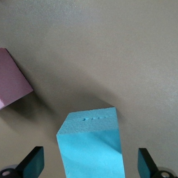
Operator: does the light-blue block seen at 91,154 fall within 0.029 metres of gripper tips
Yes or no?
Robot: yes
